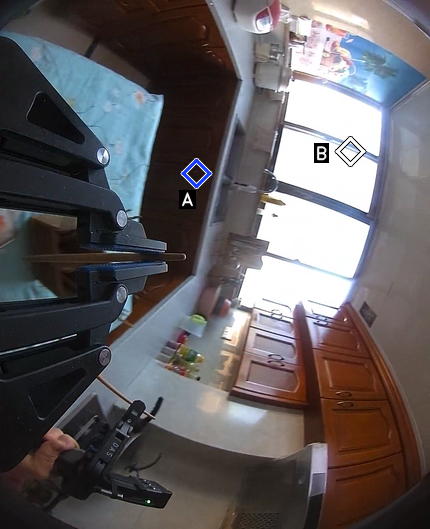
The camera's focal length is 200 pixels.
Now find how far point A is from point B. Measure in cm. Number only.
159.7
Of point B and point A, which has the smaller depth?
point A
